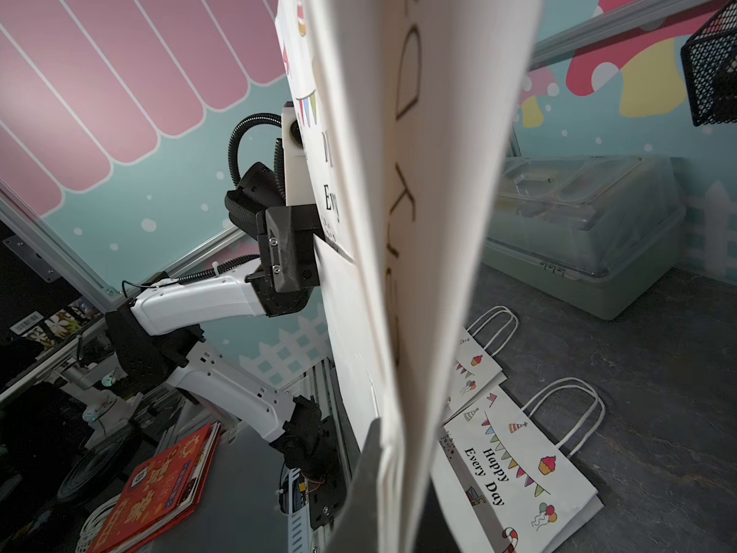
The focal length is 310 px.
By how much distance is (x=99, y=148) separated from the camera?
25.44 inches

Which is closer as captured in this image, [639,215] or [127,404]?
[639,215]

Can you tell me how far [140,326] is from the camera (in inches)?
17.29

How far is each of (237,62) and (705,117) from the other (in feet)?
2.487

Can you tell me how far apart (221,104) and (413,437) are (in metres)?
0.766

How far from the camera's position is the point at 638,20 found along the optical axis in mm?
406

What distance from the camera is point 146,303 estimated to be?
427 mm

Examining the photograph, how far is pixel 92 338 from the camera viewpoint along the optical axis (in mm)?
825

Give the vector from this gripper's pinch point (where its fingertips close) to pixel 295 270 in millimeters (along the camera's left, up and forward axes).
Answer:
(66, 53, 161)

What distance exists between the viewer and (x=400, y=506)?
0.069 metres

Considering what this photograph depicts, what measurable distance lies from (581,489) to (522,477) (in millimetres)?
72

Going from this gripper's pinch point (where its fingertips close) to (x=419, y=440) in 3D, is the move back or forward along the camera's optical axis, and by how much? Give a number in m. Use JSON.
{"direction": "back", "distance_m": 0.020}

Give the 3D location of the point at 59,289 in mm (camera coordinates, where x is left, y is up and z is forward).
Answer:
(725, -27, 789)

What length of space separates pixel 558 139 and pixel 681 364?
487 millimetres

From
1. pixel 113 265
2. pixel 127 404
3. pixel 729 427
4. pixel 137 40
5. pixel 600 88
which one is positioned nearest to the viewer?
pixel 729 427

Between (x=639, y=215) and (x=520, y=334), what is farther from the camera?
(x=520, y=334)

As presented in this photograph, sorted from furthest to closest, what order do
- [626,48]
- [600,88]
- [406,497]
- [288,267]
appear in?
[600,88], [626,48], [288,267], [406,497]

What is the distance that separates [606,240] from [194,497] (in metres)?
0.950

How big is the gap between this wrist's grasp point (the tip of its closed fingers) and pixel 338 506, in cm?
55.9

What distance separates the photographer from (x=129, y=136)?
65.1cm

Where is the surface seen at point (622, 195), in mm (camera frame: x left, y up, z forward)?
(-405, 120, 458)

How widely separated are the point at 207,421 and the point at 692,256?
4.119 feet

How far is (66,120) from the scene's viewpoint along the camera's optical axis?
0.622 metres

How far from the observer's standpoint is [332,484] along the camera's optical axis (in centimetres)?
58.1

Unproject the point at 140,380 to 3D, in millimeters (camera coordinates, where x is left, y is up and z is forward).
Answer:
(319, -136, 466)

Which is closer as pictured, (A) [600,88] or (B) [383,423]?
(B) [383,423]

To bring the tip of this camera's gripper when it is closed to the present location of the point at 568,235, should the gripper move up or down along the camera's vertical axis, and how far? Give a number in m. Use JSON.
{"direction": "up", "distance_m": 0.113}
